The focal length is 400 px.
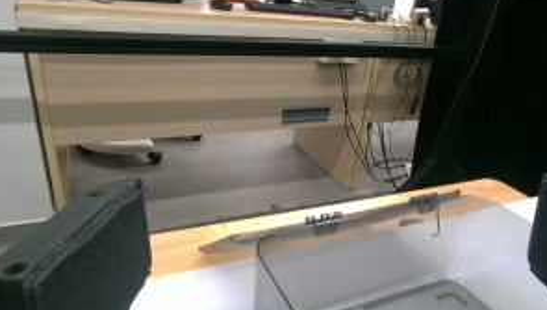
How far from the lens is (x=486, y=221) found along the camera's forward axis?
1.156ft

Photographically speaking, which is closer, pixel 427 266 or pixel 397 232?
pixel 397 232

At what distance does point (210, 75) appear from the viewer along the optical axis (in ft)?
4.56

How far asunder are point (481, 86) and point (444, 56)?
0.648ft

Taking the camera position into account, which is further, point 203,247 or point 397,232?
point 203,247

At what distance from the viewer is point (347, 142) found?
179.3cm

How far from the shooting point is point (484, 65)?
135.2cm

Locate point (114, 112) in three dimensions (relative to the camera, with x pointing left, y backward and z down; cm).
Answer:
(51.2, -133.3, -13.7)

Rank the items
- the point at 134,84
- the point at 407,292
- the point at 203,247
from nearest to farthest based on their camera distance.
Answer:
the point at 407,292 < the point at 203,247 < the point at 134,84

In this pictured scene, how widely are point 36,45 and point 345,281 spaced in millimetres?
855

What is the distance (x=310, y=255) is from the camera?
1.006 feet

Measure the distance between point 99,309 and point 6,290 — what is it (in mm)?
19

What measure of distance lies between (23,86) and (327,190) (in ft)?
3.95

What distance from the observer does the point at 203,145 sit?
2173mm

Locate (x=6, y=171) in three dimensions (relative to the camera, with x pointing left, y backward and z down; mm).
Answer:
(802, -1254, 51)

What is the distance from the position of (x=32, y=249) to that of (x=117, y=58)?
1311 mm

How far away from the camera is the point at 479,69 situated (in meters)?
1.36

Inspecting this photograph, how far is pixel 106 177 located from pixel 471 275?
167.0 cm

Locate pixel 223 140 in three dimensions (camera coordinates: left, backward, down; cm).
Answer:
(27.4, -226.5, -8.1)

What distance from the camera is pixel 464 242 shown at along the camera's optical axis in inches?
14.80

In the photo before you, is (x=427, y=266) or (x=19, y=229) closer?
(x=427, y=266)

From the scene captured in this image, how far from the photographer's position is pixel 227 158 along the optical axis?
6.738 ft

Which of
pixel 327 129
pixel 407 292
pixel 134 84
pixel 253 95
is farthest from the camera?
pixel 327 129
